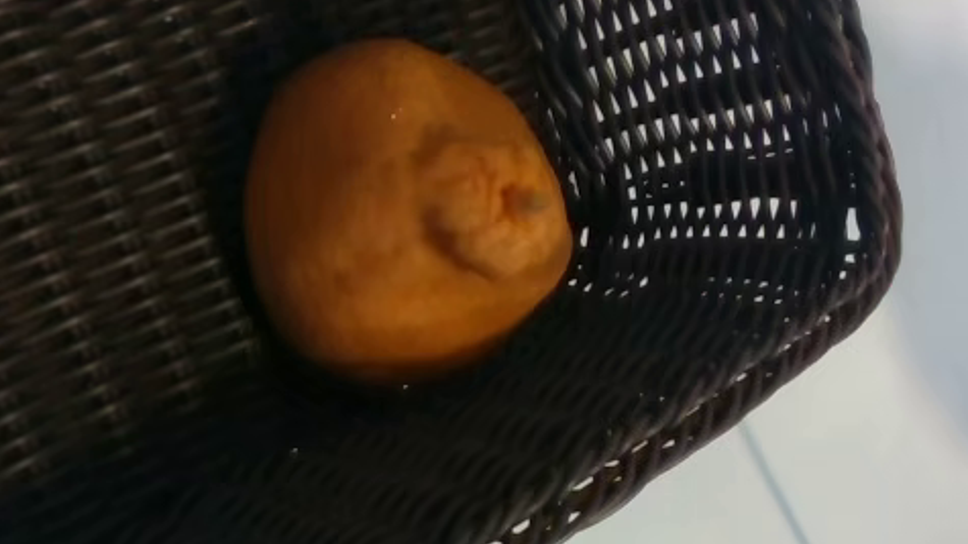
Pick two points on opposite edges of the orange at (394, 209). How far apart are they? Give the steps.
Physical span ≈ 8.7 cm
Opposite edges: (318, 58), (470, 360)
Span in the image = √((470 − 318)² + (360 − 58)²) = 338 px
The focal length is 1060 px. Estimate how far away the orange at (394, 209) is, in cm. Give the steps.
Depth = focal length × physical span ÷ span in the image = 1060 × 8.7 ÷ 338 = 27.3 cm
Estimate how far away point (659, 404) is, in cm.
24.8
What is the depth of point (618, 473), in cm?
23.9
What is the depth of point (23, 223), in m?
0.240
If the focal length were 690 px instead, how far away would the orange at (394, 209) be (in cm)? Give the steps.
Depth = focal length × physical span ÷ span in the image = 690 × 8.7 ÷ 338 = 17.8 cm
